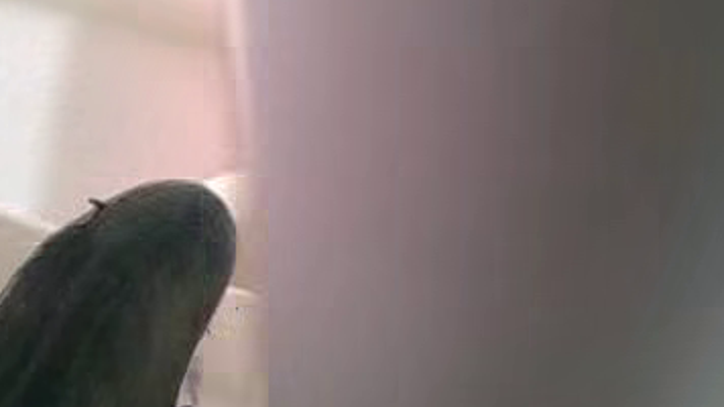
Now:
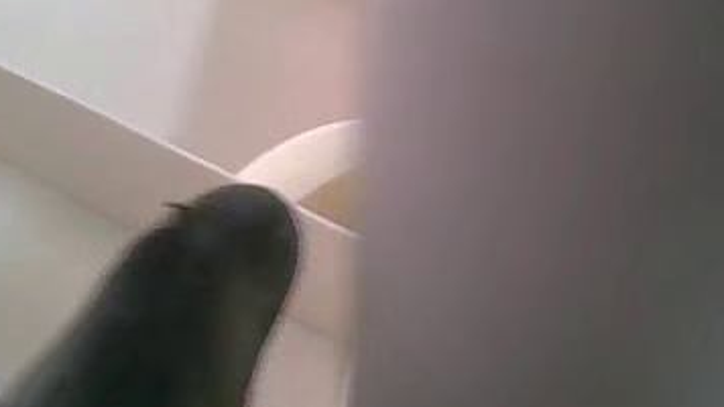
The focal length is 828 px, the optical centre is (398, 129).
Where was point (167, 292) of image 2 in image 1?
on the gripper
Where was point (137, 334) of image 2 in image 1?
on the gripper
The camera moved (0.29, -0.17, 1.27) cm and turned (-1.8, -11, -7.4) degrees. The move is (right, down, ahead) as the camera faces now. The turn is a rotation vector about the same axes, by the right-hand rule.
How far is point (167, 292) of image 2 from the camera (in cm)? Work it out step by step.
In image 1: it moves with the camera, so can't triangulate
Depth ≈ 7.2 cm
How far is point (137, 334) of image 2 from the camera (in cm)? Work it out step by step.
In image 1: it moves with the camera, so can't triangulate
Depth ≈ 6.7 cm
